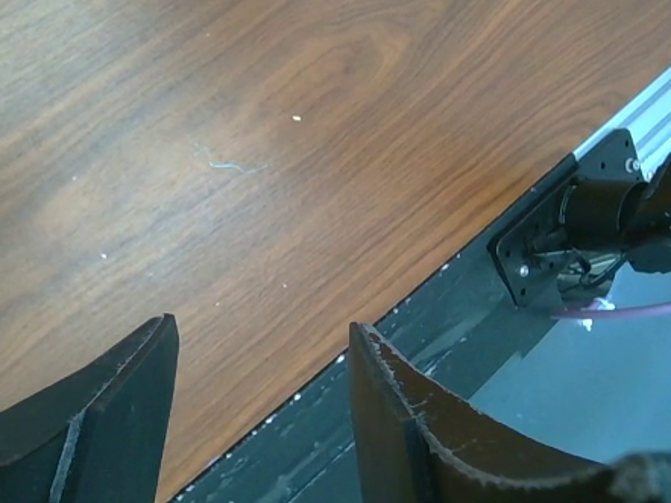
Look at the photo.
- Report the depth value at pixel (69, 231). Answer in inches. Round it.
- Close to 13 inches.
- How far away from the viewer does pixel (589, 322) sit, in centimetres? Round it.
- 58 centimetres from the camera.
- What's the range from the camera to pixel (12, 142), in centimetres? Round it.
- Roughly 30 centimetres from the viewpoint.
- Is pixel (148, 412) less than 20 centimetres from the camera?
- yep
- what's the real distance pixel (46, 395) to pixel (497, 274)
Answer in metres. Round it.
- Looks like 0.45 metres.
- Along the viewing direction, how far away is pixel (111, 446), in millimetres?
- That's 90 millimetres.
